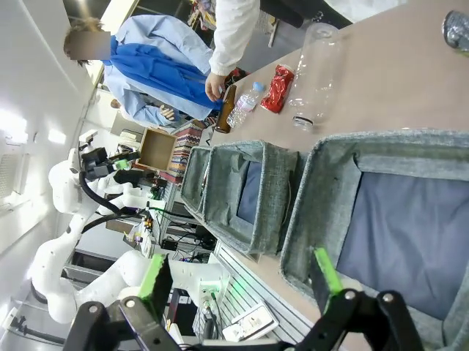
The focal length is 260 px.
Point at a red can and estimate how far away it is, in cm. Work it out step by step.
Location: (274, 102)
Edge pixels: (270, 85), (287, 92)
Span in the image = sqrt((287 - 270)^2 + (92 - 85)^2) = 18 px
True span ≈ 4.7 cm
Distance = focal length * true span / span in the image = 260 * 4.7 / 18 = 67.9 cm
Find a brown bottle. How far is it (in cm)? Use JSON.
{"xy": [222, 127], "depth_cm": 98.4}
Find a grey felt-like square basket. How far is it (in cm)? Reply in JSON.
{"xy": [427, 153], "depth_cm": 26.7}
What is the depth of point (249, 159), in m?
0.735
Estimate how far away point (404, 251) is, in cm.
27.9
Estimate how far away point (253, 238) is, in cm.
46.9
